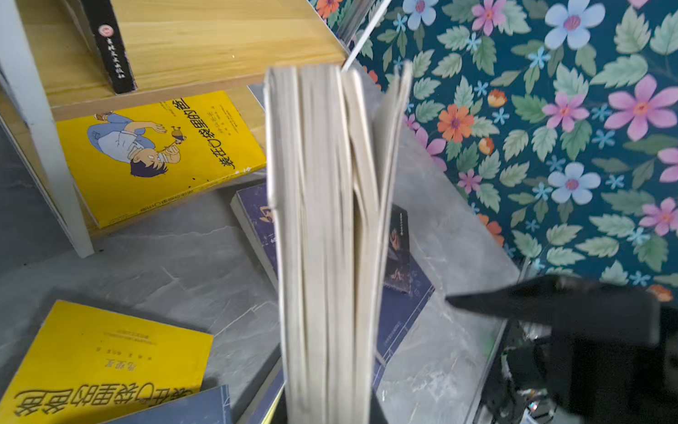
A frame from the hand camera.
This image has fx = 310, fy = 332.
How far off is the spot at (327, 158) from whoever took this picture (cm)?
~5.7 centimetres

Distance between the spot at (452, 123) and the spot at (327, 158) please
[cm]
~80.1 centimetres

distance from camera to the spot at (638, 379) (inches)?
~5.7 inches

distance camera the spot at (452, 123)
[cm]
~77.8 centimetres

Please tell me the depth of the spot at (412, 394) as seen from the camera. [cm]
~44.3 centimetres

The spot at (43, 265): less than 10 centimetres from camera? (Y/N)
N

